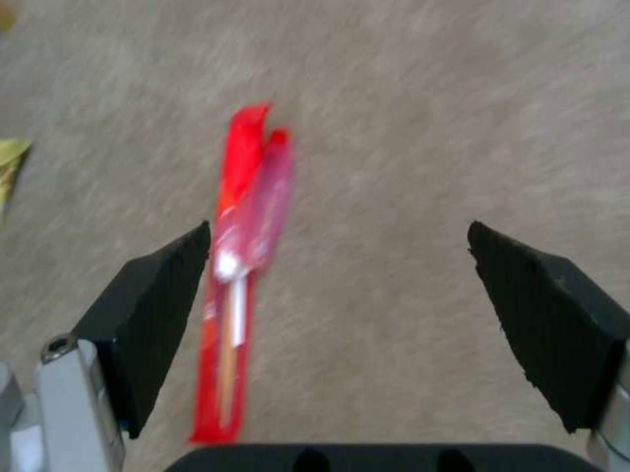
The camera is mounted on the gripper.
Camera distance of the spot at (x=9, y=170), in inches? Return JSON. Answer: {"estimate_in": 14.7}
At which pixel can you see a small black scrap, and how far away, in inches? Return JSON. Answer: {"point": null, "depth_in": null}
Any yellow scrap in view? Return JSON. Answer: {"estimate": true}
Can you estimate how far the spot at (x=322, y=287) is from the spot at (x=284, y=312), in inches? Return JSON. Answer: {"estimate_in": 1.5}
